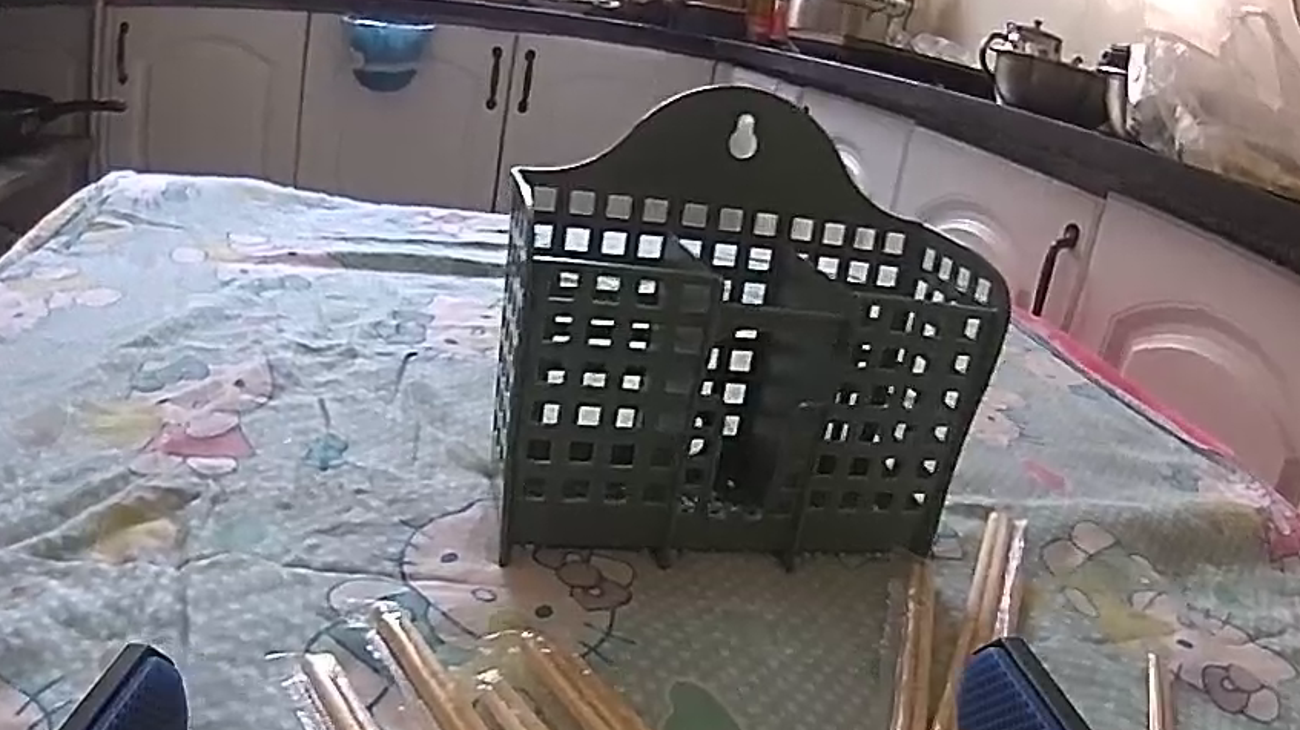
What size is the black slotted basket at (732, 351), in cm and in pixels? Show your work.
Real size ≈ 17.5 cm
Edges: (747, 549), (756, 91)
Apparent size = √((756 - 747)² + (549 - 91)²) = 458 px
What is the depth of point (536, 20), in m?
1.75
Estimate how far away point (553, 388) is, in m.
0.31
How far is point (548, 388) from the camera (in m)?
0.31
